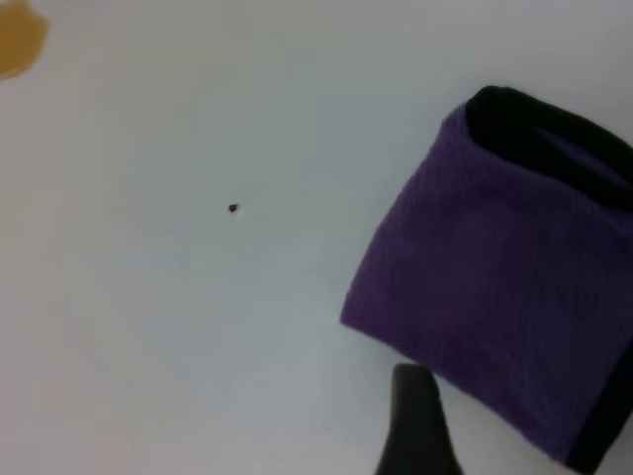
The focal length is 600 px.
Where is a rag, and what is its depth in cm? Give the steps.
Pixel: (504, 277)
Edges: (462, 389), (618, 138)
Size in pixels = sqrt((618 - 462)^2 + (389 - 138)^2) = 296 px
Actual size: about 11.3 cm
Distance from the camera = focal length * actual size / size in pixels = 600 * 11.3 / 296 = 22.9 cm
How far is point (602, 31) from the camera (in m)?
0.245
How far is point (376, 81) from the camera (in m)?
0.260
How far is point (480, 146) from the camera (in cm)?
23.3
